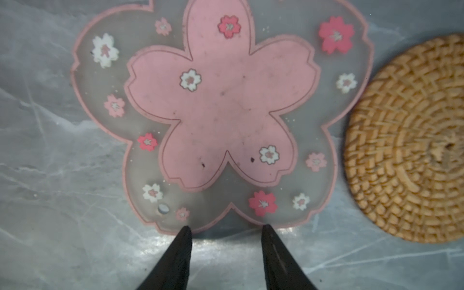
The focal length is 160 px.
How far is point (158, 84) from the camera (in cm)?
8.8
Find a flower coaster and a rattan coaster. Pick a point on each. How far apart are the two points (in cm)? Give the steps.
Flower coaster: pixel (221, 85), depth ≈ 8.8 cm
Rattan coaster: pixel (405, 144), depth ≈ 8.8 cm
Difference across the image ≈ 10.4 cm
Depth difference = 8.8 − 8.8 = 0.0 cm
Straight-line distance = √(difference across the image² + depth difference²) = √(10.4² + 0.0²) = 10.4 cm
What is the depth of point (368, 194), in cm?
9.2
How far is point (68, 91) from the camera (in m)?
0.089
